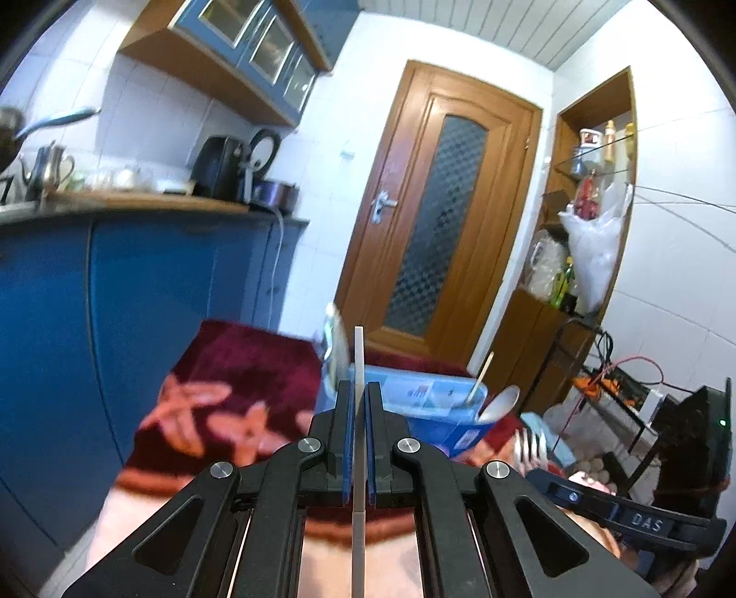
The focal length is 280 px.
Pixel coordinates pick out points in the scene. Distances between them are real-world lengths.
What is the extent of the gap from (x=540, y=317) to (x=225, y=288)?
1.225 m

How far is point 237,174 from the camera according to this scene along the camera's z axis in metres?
0.976

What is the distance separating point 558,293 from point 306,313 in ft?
4.374

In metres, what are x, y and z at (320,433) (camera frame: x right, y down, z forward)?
(-0.014, 0.040, 0.089)

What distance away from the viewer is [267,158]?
1.346 m

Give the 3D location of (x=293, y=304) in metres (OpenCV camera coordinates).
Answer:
(-0.400, -0.061, 1.639)

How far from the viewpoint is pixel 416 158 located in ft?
4.325

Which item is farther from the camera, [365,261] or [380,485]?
[365,261]

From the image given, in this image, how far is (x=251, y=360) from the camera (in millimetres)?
420

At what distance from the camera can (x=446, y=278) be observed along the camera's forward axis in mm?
1486

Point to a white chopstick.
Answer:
(358, 354)

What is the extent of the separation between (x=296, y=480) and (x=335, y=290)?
1540 millimetres

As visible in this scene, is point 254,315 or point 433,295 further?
point 433,295

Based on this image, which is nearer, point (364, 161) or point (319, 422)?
point (319, 422)

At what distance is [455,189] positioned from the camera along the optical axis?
134.8cm

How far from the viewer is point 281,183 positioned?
4.040 feet

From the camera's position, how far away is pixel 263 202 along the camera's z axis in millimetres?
1187

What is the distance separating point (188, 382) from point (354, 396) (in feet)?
0.989
